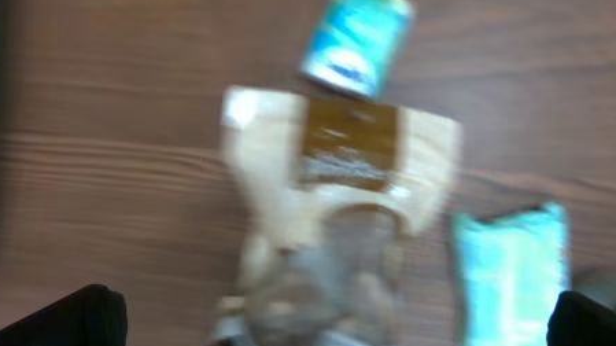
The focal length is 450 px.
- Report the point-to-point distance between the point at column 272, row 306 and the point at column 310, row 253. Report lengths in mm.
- approx 43 millimetres
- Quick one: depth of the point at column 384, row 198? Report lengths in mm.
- Around 294 millimetres.
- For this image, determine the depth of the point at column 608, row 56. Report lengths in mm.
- About 305 millimetres from the camera.
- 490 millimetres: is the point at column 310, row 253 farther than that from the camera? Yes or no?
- No
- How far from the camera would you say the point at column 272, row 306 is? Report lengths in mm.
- That's 299 millimetres.
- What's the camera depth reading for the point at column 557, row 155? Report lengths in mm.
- The depth is 310 millimetres.
